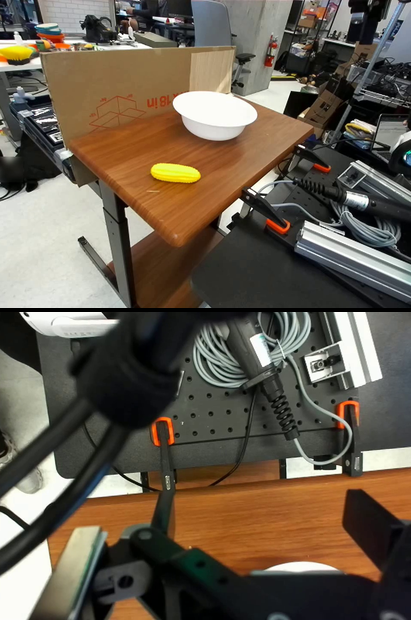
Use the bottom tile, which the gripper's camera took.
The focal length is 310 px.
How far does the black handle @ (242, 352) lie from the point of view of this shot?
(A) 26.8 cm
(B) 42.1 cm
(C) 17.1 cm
(B) 42.1 cm

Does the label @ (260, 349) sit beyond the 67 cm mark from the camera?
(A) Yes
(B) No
(B) No

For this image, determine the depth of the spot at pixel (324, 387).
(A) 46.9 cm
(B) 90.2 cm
(A) 46.9 cm

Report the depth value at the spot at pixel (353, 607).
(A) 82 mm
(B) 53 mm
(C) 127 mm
(A) 82 mm

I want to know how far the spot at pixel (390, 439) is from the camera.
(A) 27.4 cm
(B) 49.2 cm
(B) 49.2 cm

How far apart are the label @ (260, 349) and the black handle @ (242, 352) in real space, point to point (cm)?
2.4 cm

